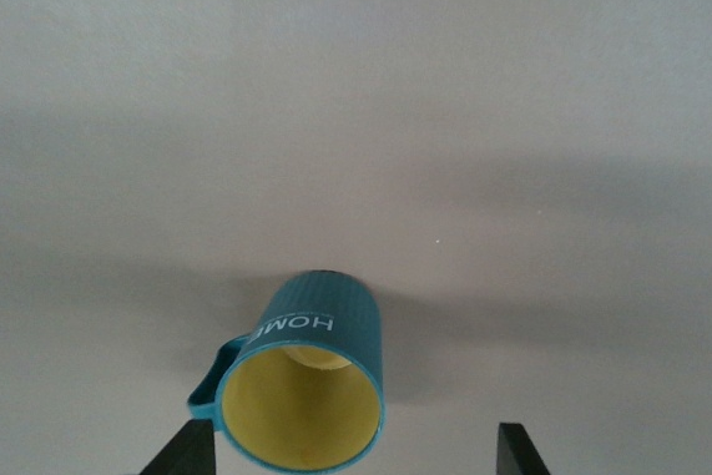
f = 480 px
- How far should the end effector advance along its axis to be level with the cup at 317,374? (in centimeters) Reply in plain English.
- 16.4 cm.
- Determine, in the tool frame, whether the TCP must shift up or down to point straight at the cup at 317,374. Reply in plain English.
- It's down.
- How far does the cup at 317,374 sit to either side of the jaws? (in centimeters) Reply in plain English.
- Just about 3.9 cm left.
